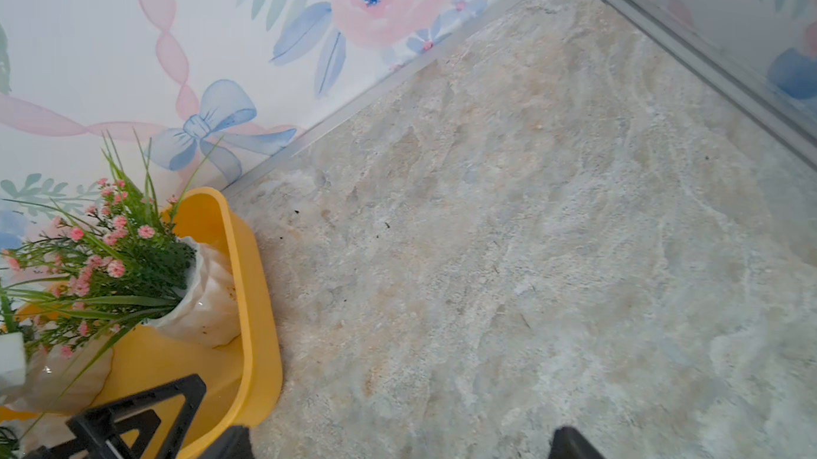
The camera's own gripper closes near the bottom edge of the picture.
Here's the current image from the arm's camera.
I need to know whether the white pot at (202, 321) is less than 30 in from the hand's fingertips. Yes.
Approach-axis distance from fingertips to the pink potted gypsophila at (128, 276), please. [inches] Leave out the unit. 8.6
hmm, the pink potted gypsophila at (128, 276)... left of my hand or right? left
